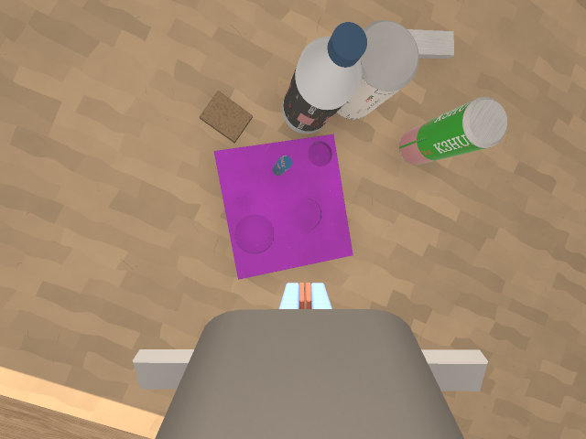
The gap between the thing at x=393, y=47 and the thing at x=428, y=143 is 6 cm.
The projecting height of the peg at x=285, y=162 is 6 cm.
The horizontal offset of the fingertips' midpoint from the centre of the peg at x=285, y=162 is 9 cm.
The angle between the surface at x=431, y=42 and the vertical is 90°.
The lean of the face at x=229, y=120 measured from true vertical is 90°.
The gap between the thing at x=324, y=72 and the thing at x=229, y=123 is 4 cm.
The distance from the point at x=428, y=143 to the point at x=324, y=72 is 18 cm.
